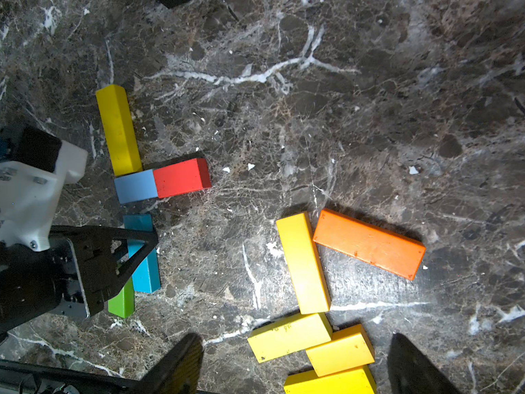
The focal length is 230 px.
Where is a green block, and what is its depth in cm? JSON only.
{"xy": [121, 305], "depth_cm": 29.2}
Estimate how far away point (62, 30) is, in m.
0.27
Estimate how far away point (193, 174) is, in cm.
23.3
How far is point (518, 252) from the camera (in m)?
0.18
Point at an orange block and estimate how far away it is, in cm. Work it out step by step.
Position in the image: (369, 244)
Opposite edges: (317, 224), (420, 263)
Apparent size = sqrt((420 - 317)^2 + (263 - 224)^2) = 110 px
Real size ≈ 8.8 cm
Distance from the camera = focal length * real size / apparent size = 230 * 8.8 / 110 = 18.4 cm
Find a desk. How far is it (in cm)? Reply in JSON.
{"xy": [465, 141], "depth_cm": 17.5}
